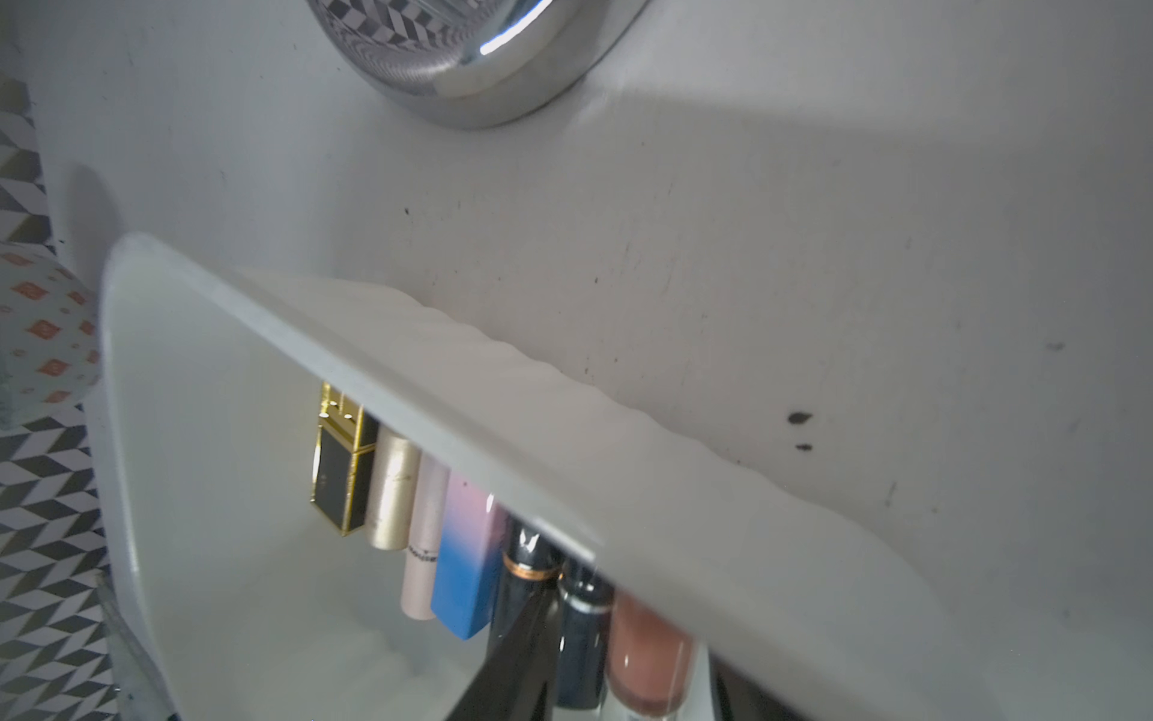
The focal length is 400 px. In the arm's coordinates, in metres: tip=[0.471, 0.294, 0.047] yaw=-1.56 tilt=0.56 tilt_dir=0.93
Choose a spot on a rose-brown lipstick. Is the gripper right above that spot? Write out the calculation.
Rose-brown lipstick: pixel (646, 655)
Going straight down, the gripper lands at: (655, 544)
Gap right in the picture ~ 0.007 m (measured parallel to the ground, though from here the point appears left of the landing spot)
Gap up in the picture ~ -0.014 m
Picture right, in the arm's axes = (cos(yaw), sin(yaw)) = (cos(-1.56), sin(-1.56)) = (0.011, -1.000)
Picture up, in the arm's axes = (-sin(yaw), cos(yaw)) = (1.000, 0.011)
Move = gap right * picture right + gap up * picture up = 0.007 * (0.011, -1.000) + (-0.014) * (1.000, 0.011) = (-0.014, -0.007) m
New position = tip + move = (0.471, 0.294) + (-0.014, -0.007) = (0.457, 0.287) m
Distance to move = sqrt((-0.014)**2 + (-0.007)**2) = 0.016 m
Lined up (within 0.02 m)? 0.016 < 0.02, so yes
